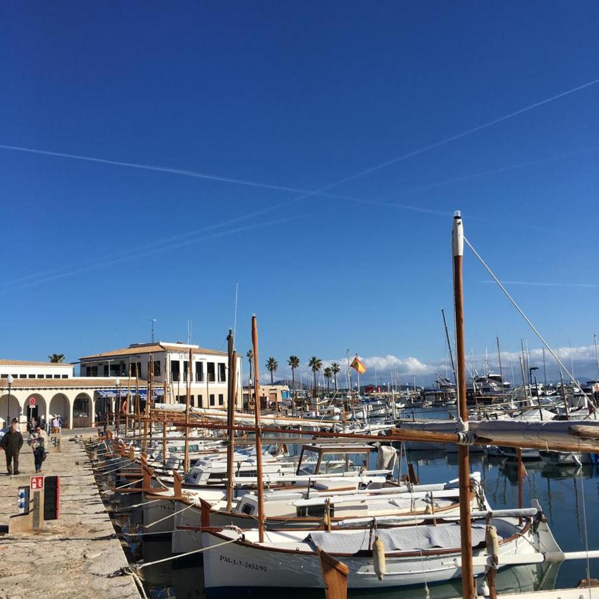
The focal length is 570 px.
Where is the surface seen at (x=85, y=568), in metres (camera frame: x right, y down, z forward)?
(-4.23, 5.32, 11.24)

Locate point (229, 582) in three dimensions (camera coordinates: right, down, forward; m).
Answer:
(-1.63, 6.64, 13.38)

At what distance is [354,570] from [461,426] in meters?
6.46

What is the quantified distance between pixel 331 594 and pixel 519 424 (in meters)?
3.39

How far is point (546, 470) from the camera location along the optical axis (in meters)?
36.6

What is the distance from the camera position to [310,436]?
3569 centimetres

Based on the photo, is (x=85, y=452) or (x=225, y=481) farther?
(x=85, y=452)

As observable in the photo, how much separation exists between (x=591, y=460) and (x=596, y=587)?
1282 inches

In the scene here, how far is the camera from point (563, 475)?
34656 mm

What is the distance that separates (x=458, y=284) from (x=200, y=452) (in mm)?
27344

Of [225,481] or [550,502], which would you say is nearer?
[225,481]

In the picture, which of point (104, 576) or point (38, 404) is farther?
point (38, 404)

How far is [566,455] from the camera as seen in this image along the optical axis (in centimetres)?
3666

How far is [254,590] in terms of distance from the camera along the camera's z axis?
13.4m

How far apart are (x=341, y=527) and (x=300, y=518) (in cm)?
160

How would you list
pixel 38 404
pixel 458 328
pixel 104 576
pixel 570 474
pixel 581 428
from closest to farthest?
pixel 581 428 → pixel 458 328 → pixel 104 576 → pixel 570 474 → pixel 38 404

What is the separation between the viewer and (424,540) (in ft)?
45.2

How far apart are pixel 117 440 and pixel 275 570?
26.6 m

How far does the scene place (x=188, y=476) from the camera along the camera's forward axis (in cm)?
2333

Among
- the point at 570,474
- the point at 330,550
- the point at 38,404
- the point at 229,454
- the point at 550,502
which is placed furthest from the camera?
the point at 38,404

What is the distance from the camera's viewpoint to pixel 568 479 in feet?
109

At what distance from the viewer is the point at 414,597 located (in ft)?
44.4

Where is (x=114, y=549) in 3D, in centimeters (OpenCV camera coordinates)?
(-411, 556, 1266)
